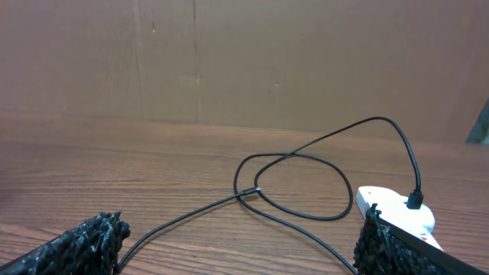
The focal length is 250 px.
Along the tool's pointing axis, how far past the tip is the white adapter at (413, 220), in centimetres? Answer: 14.5
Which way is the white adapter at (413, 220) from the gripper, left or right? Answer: right
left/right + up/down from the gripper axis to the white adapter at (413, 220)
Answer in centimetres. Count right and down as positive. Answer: (19.4, 13.2)
